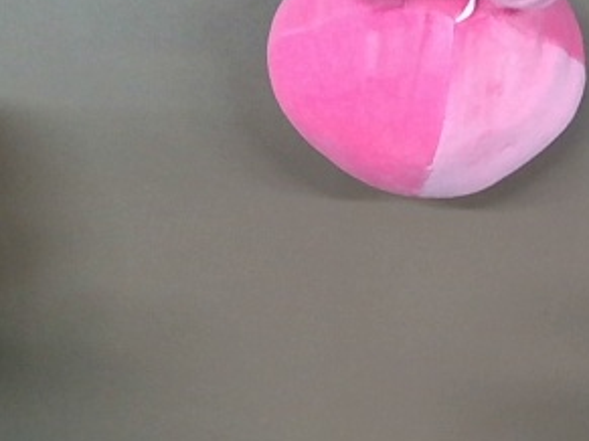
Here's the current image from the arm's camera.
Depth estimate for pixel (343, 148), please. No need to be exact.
About 45 centimeters
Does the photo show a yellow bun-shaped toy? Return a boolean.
False
